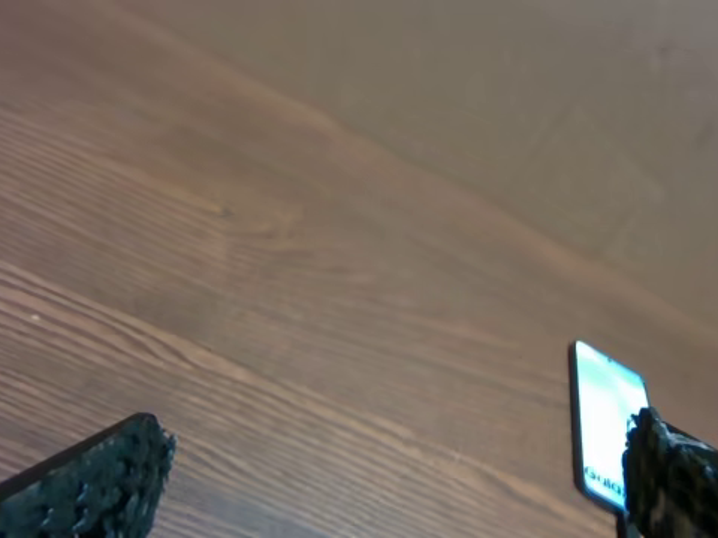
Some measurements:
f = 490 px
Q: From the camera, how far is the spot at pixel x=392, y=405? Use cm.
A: 30 cm
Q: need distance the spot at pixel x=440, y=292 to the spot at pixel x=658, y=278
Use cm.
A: 39 cm
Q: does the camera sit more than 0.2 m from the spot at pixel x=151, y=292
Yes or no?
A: yes
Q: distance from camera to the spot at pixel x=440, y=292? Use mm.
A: 405 mm
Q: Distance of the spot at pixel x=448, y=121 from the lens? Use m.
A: 0.55 m
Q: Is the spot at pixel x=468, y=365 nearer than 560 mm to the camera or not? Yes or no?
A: yes
